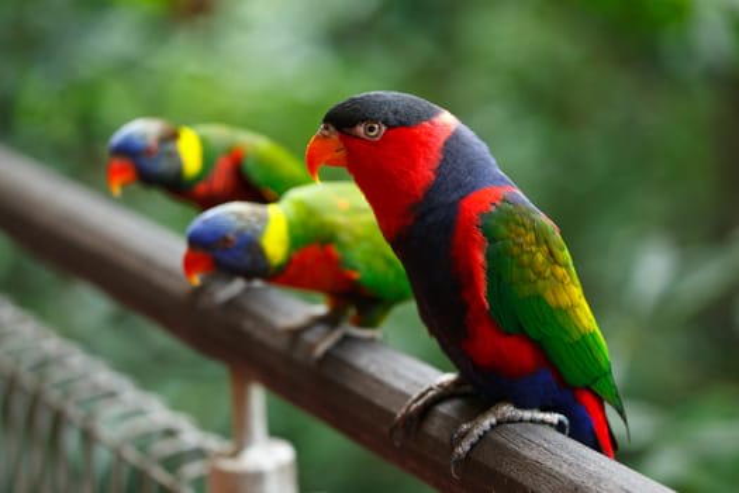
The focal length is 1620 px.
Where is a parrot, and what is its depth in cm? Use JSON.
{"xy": [475, 271], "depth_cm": 87.6}
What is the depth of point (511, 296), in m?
0.892
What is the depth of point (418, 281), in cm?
89.1
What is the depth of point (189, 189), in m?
1.228
